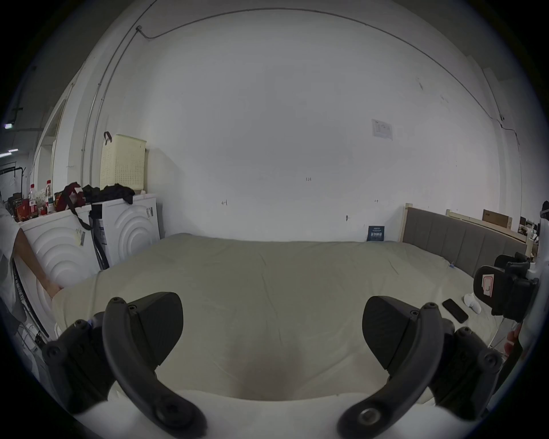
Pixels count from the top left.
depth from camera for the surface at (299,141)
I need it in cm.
113.0 centimetres or so.
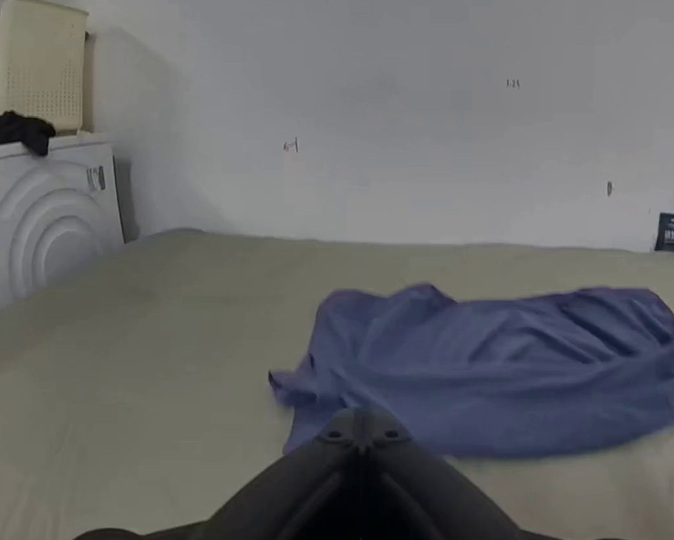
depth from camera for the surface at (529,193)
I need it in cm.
96.3 centimetres or so.
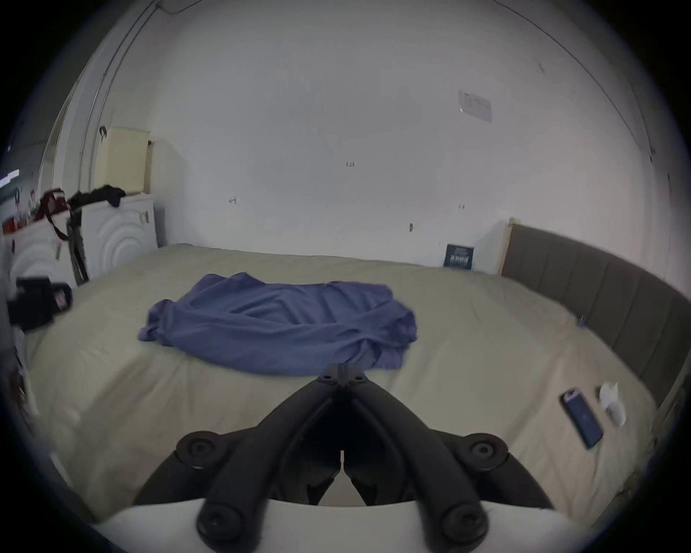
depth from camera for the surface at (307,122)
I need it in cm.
83.9 centimetres or so.
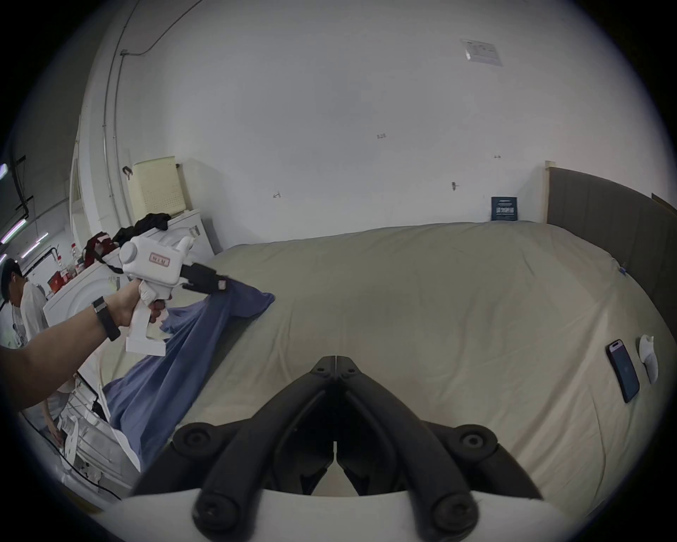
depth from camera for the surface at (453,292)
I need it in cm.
42.6 centimetres or so.
